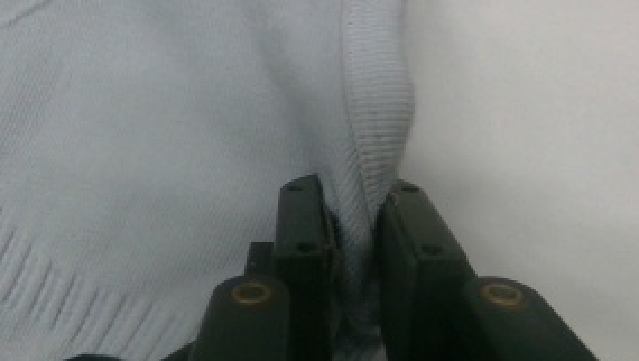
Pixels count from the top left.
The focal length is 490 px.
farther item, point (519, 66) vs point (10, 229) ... point (519, 66)
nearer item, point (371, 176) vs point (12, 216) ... point (371, 176)
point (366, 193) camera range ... 10 cm
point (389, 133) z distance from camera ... 10 cm
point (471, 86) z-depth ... 16 cm
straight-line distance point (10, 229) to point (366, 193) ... 10 cm
